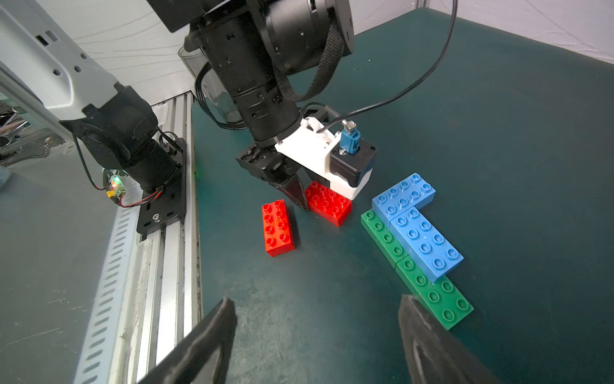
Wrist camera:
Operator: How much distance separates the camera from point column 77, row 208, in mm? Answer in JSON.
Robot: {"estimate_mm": 399}
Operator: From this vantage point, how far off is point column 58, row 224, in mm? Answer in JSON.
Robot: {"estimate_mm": 384}
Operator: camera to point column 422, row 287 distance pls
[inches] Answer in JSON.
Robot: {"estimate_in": 8.5}
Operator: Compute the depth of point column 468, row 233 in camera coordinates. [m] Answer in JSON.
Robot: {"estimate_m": 0.254}
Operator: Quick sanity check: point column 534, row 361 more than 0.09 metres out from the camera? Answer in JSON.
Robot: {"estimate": true}
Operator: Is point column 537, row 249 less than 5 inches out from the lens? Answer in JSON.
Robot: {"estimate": false}
